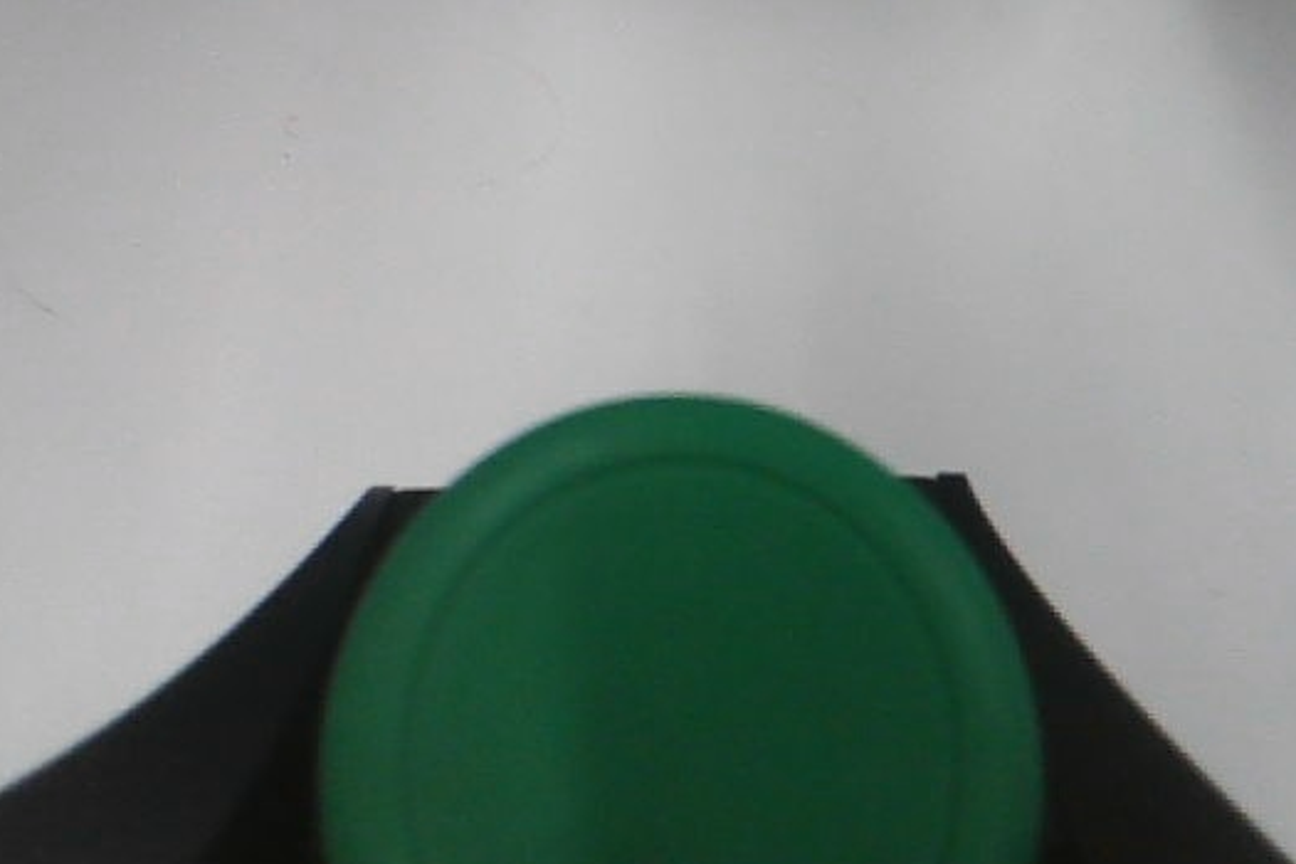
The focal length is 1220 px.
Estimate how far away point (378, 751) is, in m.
0.076
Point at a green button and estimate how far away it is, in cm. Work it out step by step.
Location: (680, 655)
Opposite edges: (344, 649), (1018, 649)
Span in pixels = 1018 − 344 = 674 px
Actual span ≈ 4.5 cm
Depth = focal length × actual span / span in pixels = 1220 × 4.5 / 674 = 8.1 cm
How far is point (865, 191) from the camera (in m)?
0.341
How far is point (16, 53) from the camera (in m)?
0.329
